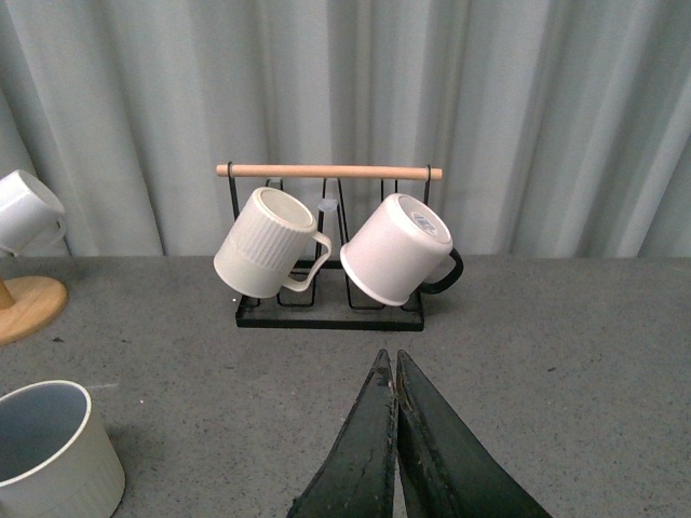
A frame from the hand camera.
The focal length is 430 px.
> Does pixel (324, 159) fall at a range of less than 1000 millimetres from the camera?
Yes
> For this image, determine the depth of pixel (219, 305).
About 553 millimetres
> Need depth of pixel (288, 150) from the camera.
About 599 millimetres
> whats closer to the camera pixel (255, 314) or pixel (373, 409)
Pixel (373, 409)
